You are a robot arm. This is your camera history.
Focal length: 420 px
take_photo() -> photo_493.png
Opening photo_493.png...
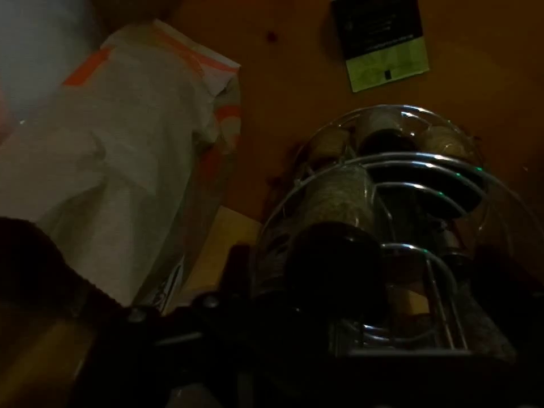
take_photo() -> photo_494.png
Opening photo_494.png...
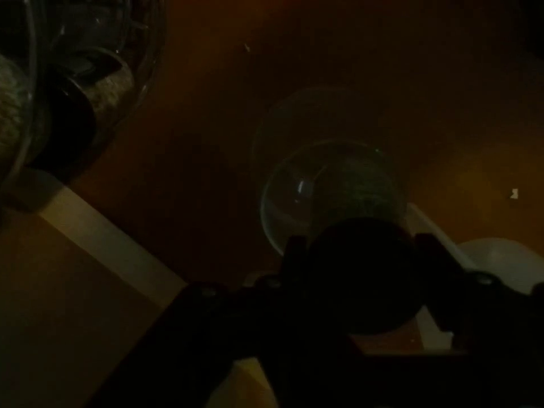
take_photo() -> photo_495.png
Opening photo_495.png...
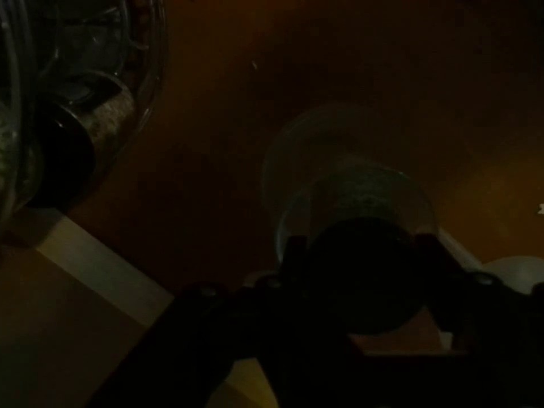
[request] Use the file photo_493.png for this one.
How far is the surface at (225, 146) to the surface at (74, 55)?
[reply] 5.5 in
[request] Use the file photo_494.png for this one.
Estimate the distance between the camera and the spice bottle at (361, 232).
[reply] 5.5 in
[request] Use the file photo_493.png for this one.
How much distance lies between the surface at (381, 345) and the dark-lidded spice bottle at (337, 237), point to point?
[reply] 4.9 in
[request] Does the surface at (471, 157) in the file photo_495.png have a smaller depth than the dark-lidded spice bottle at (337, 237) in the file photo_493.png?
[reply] No
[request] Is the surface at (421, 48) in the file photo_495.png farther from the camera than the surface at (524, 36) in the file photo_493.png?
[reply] No
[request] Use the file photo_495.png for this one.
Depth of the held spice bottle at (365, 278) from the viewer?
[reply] 5.6 in
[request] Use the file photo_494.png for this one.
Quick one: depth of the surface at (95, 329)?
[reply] 10.1 in
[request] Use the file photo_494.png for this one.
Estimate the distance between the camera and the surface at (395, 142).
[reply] 11.6 in
